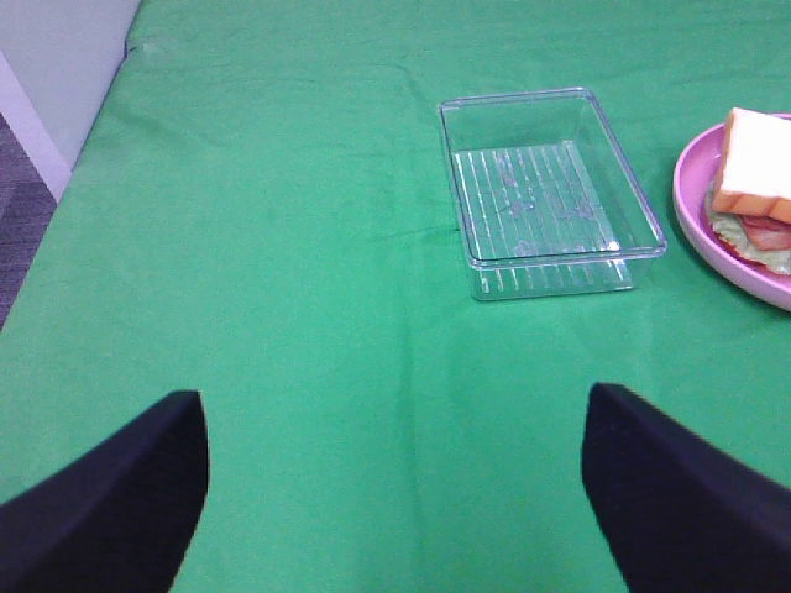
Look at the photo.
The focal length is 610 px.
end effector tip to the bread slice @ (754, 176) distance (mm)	420
